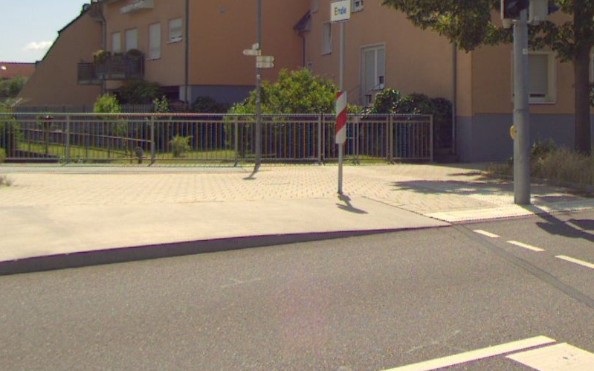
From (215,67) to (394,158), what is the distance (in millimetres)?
13759

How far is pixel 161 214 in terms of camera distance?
8012 millimetres

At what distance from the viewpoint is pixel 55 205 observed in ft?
27.2

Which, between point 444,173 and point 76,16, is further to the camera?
point 76,16

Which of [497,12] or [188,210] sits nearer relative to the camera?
[188,210]

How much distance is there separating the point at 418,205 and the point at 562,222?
1.78 meters

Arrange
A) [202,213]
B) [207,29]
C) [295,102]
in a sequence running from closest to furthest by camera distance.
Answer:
[202,213] < [295,102] < [207,29]

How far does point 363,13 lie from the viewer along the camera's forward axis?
1027 inches

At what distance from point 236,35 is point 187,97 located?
327cm

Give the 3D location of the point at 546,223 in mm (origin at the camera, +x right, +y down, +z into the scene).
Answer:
(2875, 414, 8434)

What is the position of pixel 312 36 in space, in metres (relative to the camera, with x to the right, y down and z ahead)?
(0.67, -6.06, 30.45)

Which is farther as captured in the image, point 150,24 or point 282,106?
point 150,24

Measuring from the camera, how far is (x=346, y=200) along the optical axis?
31.7 ft

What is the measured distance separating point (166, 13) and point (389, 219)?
25.9m

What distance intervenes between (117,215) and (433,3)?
30.5 feet

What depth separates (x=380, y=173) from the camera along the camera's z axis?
47.2 feet

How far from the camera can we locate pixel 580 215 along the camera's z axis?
8.92 metres

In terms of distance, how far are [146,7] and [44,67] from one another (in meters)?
15.8

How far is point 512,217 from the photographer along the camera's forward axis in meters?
8.82

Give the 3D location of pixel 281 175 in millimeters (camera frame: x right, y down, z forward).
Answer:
(-289, -181, 13669)

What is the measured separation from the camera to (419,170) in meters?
14.9

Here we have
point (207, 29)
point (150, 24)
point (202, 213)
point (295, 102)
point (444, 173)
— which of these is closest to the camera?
point (202, 213)

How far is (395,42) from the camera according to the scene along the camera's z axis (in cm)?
2409
